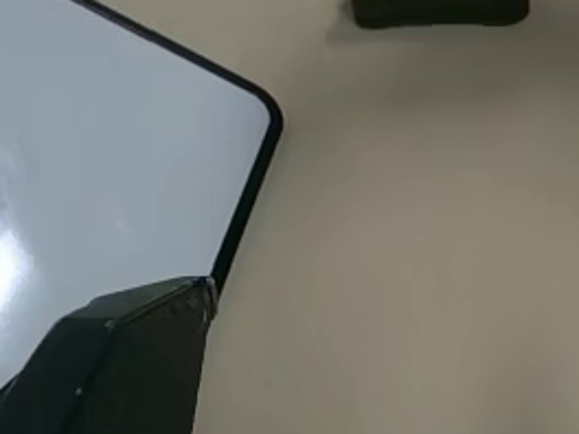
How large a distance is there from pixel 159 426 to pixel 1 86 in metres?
0.20

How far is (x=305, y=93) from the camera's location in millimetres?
317

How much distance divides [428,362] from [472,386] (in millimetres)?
14

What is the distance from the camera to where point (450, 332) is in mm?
229

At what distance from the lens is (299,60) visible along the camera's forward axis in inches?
13.06

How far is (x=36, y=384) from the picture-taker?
0.07 metres

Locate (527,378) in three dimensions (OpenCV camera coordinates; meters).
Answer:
(0.060, 0.041, 0.213)

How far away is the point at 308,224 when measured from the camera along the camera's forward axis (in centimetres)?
27.2

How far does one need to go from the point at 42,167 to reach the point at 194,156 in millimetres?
45

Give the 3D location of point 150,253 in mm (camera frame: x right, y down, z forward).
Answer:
(-37, 10, 248)

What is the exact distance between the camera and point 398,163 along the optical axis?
281 millimetres

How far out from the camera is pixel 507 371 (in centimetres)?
21.6

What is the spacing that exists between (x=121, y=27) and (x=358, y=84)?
0.08 meters

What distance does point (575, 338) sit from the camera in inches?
8.53

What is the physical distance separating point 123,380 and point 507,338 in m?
0.16

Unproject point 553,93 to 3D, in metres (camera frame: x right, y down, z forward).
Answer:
(0.088, -0.042, 0.283)

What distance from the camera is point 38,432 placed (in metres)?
0.07

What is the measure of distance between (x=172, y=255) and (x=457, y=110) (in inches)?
4.25
